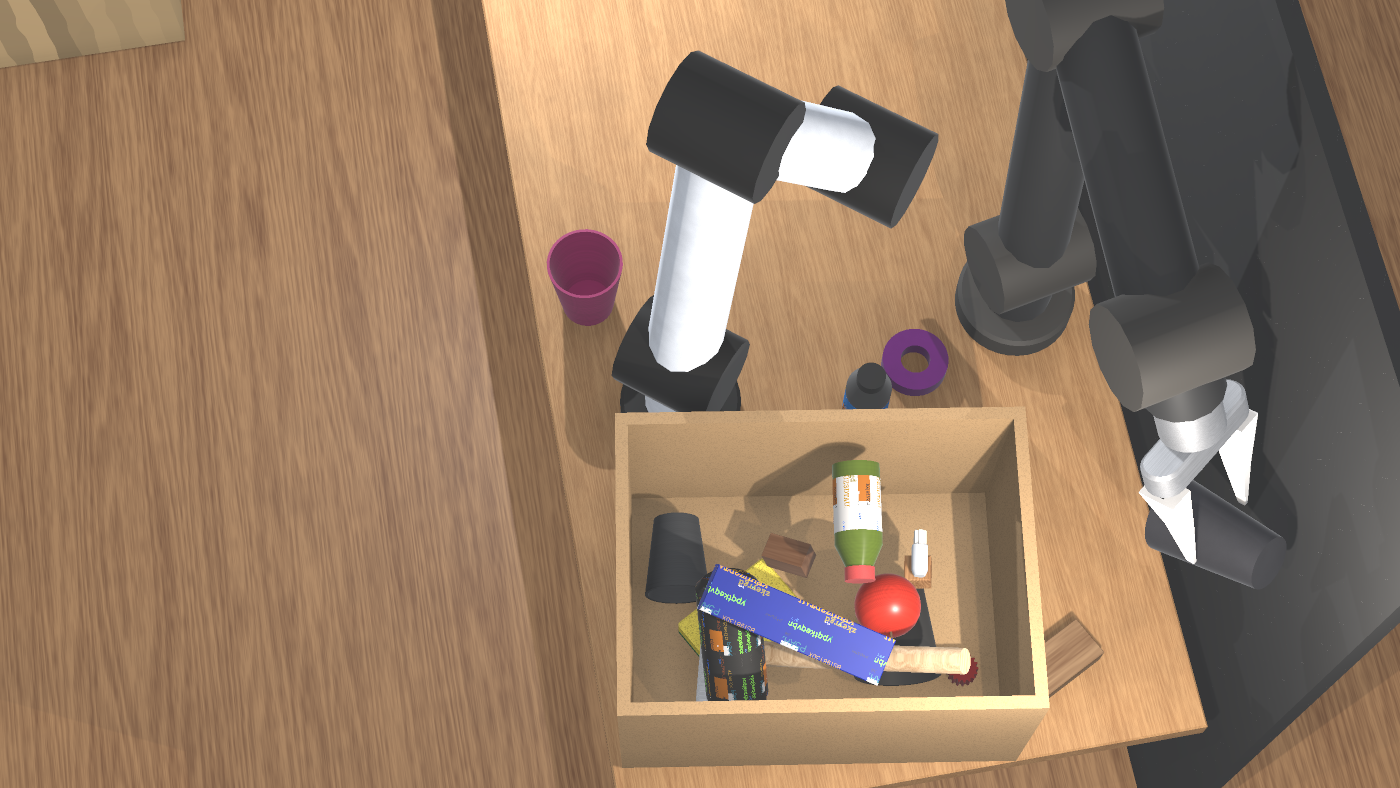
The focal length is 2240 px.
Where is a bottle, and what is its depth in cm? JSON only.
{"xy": [868, 388], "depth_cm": 231.5}
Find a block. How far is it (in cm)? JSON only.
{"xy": [788, 555], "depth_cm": 228.6}
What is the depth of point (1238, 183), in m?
2.131
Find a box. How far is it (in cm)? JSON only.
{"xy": [796, 624], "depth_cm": 211.1}
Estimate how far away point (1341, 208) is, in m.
1.882
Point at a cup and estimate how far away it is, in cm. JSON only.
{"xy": [585, 274], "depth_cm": 245.6}
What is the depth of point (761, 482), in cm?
233.5
